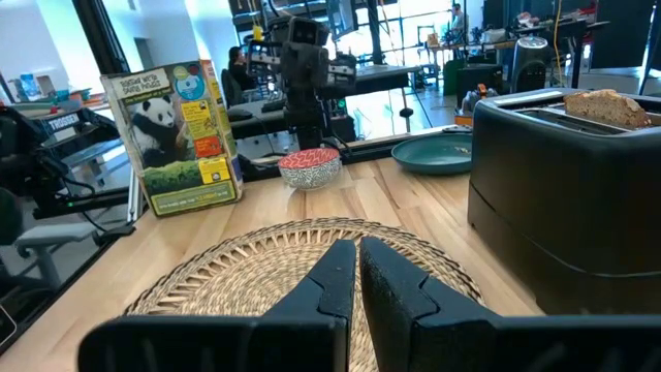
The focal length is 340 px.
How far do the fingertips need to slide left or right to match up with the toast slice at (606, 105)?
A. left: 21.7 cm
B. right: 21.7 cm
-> B. right: 21.7 cm
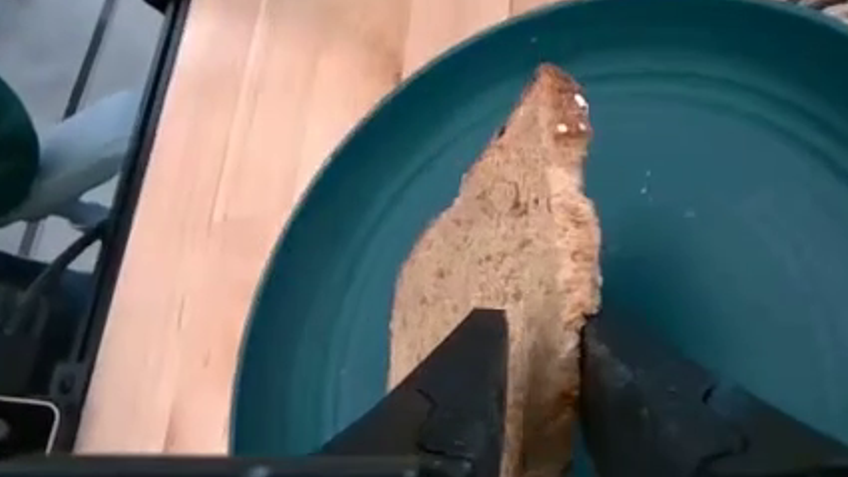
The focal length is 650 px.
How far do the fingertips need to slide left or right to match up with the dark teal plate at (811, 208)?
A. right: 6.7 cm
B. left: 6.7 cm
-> A. right: 6.7 cm
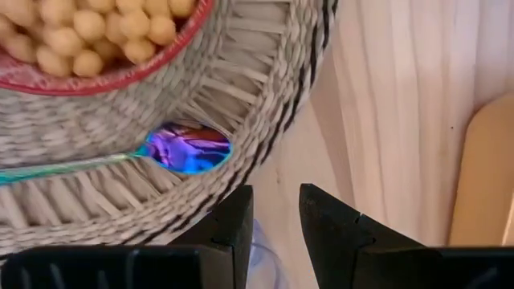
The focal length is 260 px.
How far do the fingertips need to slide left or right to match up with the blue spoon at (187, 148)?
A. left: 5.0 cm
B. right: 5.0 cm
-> A. left: 5.0 cm
